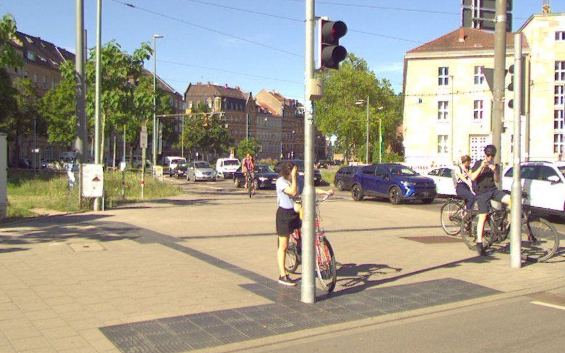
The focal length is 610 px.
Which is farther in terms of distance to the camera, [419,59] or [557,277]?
[419,59]

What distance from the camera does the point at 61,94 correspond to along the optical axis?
63.6 m

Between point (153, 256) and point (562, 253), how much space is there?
694cm

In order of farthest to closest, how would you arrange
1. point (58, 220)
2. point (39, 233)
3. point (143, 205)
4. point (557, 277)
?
point (143, 205)
point (58, 220)
point (39, 233)
point (557, 277)

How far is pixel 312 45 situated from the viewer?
6816 millimetres

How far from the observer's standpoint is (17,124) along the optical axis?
181 ft

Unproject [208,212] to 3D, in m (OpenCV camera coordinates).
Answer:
(-2.00, 0.92, 16.13)

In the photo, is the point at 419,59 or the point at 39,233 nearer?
the point at 39,233

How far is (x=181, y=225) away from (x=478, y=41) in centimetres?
6007

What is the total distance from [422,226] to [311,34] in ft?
27.1

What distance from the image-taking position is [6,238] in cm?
1004

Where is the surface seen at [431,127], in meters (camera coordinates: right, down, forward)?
(15.72, -5.10, 66.35)

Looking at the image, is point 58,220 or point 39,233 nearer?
point 39,233

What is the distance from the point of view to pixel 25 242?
381 inches

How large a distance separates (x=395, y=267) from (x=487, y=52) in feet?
200

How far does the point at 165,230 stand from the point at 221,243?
2.13m

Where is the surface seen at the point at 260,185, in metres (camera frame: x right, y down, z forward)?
(-1.35, 0.51, 35.76)

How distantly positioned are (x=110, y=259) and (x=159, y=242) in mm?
1675

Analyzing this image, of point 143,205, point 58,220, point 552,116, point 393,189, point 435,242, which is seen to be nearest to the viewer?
point 435,242

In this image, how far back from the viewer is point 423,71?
66306mm

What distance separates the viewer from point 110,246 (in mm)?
9605

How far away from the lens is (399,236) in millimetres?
12337

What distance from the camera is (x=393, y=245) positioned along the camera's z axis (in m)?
11.1
